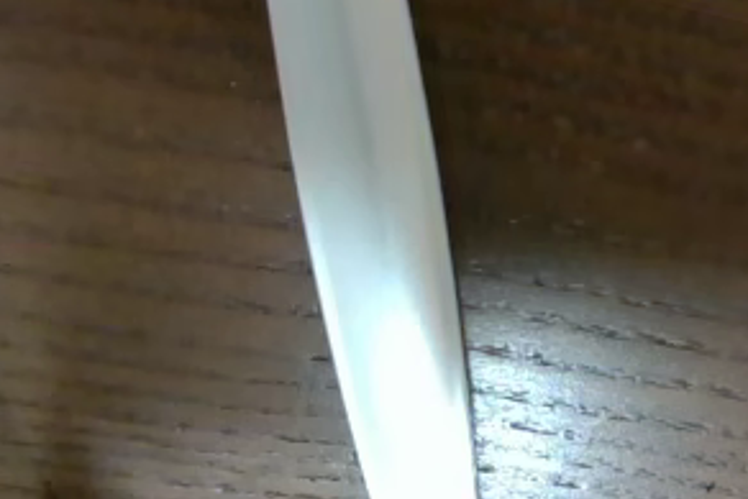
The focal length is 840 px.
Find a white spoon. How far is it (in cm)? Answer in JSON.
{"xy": [344, 42], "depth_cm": 6.3}
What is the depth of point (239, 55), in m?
0.064
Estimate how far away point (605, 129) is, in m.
0.068
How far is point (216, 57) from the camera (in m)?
0.064
